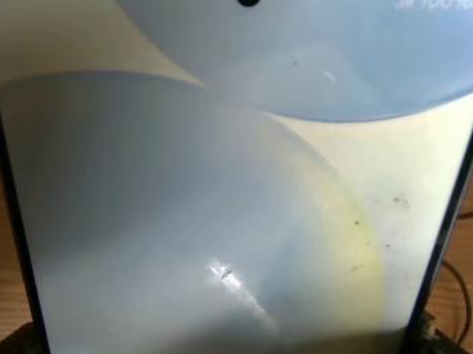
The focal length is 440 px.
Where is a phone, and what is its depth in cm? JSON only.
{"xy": [241, 96], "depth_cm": 6.3}
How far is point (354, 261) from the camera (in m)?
0.077
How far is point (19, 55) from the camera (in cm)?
6.1
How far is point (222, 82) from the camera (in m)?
0.062
